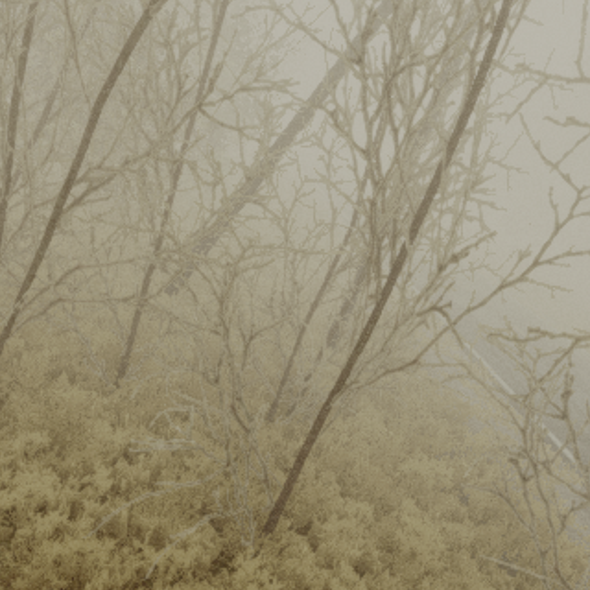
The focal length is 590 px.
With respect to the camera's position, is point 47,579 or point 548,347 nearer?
point 47,579

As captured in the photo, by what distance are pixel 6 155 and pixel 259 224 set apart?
601 inches

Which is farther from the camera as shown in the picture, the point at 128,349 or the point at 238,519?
the point at 128,349

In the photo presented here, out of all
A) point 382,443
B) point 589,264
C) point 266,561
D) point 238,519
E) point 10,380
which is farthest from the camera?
point 589,264

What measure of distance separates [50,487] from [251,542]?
2.17 meters

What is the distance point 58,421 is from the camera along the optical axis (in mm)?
6388

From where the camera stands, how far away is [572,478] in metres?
11.2

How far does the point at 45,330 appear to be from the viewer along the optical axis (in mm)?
7830

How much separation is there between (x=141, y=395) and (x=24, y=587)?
3.33 meters

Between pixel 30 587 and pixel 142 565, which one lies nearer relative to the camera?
pixel 30 587

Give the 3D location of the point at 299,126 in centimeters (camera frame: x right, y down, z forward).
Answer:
(5, -295, 1087)

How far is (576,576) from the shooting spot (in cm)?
785

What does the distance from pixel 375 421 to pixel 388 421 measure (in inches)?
26.7

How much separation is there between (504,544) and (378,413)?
2975 millimetres

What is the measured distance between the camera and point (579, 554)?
7.86 meters

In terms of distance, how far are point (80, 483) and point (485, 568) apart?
5.24 m

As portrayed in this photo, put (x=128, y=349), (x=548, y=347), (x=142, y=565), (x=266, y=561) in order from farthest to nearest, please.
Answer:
(x=548, y=347) → (x=128, y=349) → (x=266, y=561) → (x=142, y=565)

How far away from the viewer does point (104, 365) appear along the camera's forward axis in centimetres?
786

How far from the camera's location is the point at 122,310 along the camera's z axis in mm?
9764

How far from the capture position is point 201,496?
21.5 ft

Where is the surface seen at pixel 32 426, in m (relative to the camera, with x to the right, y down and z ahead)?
(-2.88, 1.46, 6.24)

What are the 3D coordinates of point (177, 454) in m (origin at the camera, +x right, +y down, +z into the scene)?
(-1.51, 2.07, 7.36)
